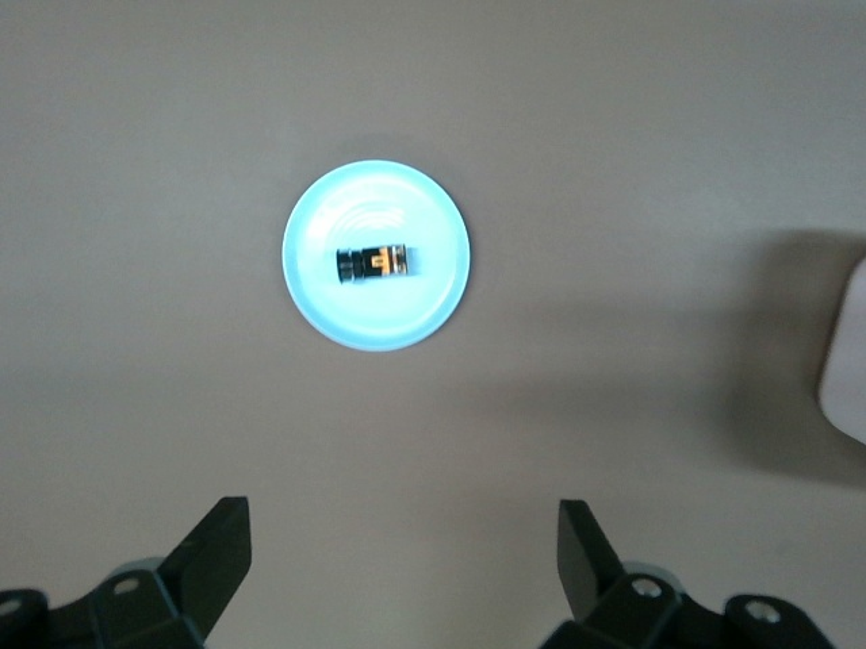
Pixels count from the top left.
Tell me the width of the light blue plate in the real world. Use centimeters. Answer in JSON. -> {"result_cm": 18.4}
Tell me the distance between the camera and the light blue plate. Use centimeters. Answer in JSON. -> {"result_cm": 51.3}
